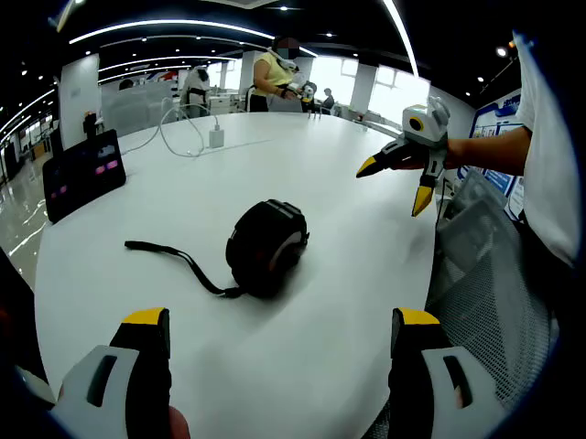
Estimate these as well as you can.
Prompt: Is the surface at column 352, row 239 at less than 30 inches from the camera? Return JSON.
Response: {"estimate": true}

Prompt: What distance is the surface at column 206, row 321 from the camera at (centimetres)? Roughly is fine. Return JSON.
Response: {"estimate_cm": 16}

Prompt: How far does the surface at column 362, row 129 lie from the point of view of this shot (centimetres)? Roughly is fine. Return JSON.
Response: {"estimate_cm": 148}

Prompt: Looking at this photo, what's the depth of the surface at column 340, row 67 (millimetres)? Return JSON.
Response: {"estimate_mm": 4396}

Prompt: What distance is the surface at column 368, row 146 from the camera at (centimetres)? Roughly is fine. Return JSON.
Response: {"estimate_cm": 91}

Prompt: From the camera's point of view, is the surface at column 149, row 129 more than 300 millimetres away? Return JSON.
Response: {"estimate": true}

